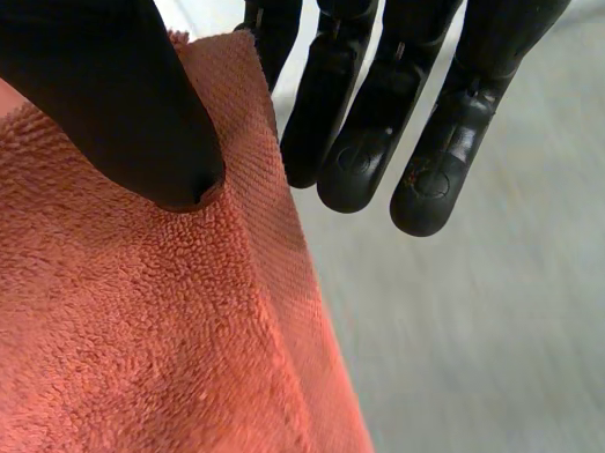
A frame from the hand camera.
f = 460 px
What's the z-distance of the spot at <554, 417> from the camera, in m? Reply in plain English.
Along the camera's viewing axis, the spot at <554, 417> is 0.502 meters out.
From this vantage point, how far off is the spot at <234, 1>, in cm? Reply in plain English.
The range from the camera to the spot at <234, 1> is 69.5 centimeters.
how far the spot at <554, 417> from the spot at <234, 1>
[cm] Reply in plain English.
In the real scene, the spot at <554, 417> and the spot at <234, 1> are separated by 69.8 centimeters, point to point.
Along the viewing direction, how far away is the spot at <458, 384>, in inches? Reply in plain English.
The z-distance from the camera to the spot at <458, 384> is 21.6 inches.
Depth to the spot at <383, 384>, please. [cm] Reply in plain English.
In this image, the depth of the spot at <383, 384> is roughly 57.3 centimeters.
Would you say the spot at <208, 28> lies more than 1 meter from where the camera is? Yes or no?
No
